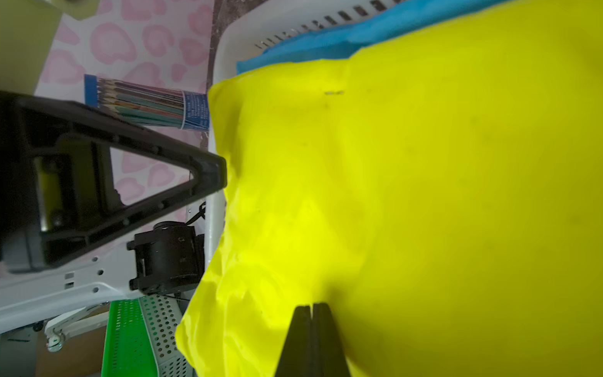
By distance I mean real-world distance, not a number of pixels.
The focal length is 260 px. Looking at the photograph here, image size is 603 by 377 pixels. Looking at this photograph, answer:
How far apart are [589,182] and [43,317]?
437mm

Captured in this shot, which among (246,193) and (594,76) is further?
(246,193)

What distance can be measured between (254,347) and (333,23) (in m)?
0.151

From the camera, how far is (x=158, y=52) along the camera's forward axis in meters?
0.533

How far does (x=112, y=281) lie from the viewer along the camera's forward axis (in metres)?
0.314

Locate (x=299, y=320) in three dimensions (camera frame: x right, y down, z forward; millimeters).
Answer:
(0, 39, 85)

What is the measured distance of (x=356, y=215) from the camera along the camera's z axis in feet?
0.300

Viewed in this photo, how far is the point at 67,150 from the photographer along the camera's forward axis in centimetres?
10.3

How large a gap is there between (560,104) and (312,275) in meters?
0.088

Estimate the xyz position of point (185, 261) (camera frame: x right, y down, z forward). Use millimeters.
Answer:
(-157, 91, 360)

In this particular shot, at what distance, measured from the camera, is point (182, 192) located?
12.0 cm

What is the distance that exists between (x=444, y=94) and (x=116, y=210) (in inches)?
5.26

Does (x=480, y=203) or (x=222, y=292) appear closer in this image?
(x=480, y=203)

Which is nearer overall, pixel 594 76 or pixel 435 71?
pixel 594 76

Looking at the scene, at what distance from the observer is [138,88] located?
40.7 centimetres

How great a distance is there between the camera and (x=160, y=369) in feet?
1.968

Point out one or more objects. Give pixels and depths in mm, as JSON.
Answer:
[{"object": "green perforated tray", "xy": [125, 350], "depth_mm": 608}, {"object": "pencil box", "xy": [148, 107], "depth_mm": 414}]

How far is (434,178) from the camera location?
7.2 cm
